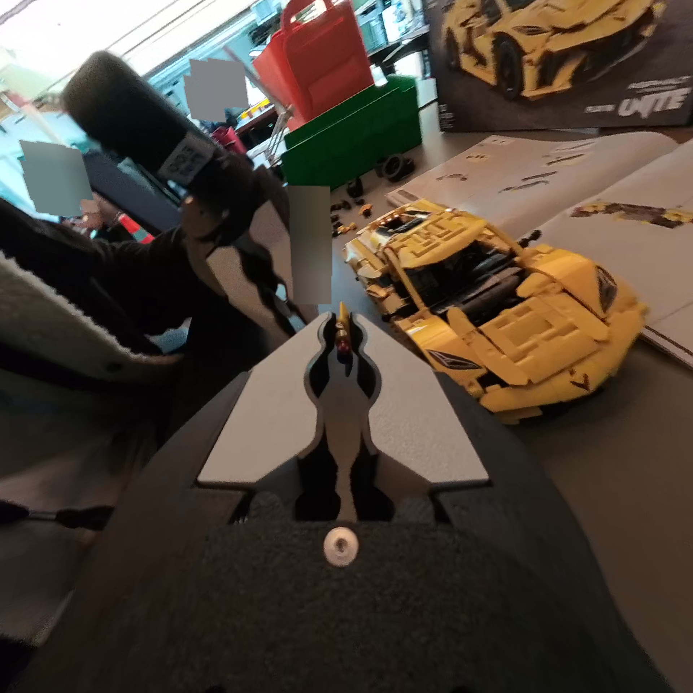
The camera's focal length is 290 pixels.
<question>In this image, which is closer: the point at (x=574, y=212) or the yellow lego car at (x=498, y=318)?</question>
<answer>The yellow lego car at (x=498, y=318)</answer>
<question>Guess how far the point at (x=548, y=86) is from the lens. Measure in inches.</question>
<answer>14.7 in</answer>
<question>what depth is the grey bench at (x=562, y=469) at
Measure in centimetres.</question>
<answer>15.6 cm</answer>
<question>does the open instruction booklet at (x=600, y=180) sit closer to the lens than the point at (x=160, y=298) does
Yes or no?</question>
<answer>Yes</answer>
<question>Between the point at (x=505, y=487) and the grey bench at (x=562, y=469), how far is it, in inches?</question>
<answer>5.1 in</answer>
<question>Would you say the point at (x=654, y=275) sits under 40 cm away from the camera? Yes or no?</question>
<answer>Yes</answer>
